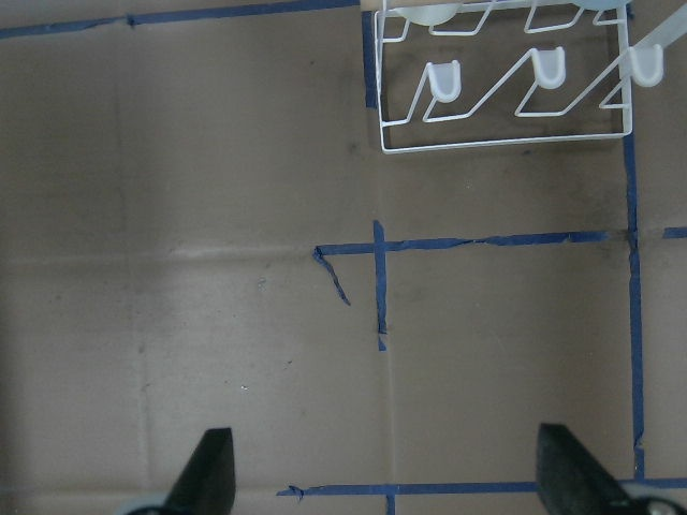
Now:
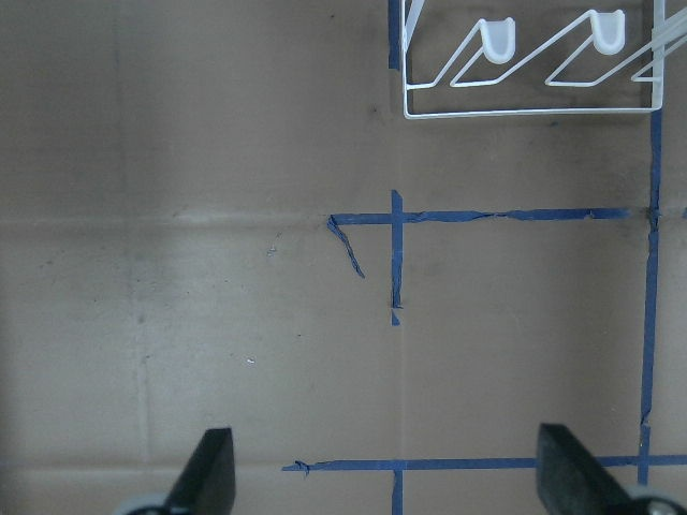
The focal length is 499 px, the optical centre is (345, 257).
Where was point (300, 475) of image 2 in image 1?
[294, 500]
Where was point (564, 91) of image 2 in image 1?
[535, 121]
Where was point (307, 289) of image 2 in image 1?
[296, 317]
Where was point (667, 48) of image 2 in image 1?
[631, 75]
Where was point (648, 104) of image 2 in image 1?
[620, 130]
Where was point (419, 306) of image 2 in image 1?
[404, 331]
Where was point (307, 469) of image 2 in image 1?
[301, 494]
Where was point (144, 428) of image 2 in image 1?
[145, 454]
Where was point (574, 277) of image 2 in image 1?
[556, 300]
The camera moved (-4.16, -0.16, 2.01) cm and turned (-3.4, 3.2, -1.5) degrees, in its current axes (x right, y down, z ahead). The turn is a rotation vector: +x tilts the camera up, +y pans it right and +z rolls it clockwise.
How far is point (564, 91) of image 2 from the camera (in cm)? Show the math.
Match in image 1: (535, 121)
Lens distortion: small
Without the rotation = (535, 121) rotated by (3.4, -3.2, 1.5) degrees = (511, 96)
Shift in x = 511 - 564 = -53 px
Pixels from centre = 511 - 345 = 166 px
Depth = (focal length * move right - pixels from centre * move ahead) / shift = (499 * (-4.16) - 166 * 2.01) / (-53) = (-2075.84 - 333.66) / (-53) = -2409.5 / (-53) = 45.5 cm
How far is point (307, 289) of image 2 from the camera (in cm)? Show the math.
Match in image 1: (296, 317)
Lens distortion: small
Without the rotation = (296, 317) rotated by (3.4, -3.2, 1.5) degrees = (267, 286)
Shift in x = 267 - 307 = -40 px
Pixels from centre = 267 - 345 = -78 px
Depth = (focal length * move right - pixels from centre * move ahead) / shift = (499 * (-4.16) - (-78) * 2.01) / (-40) = (-2075.84 - (-156.78)) / (-40) = -1919.06 / (-40) = 48.0 cm
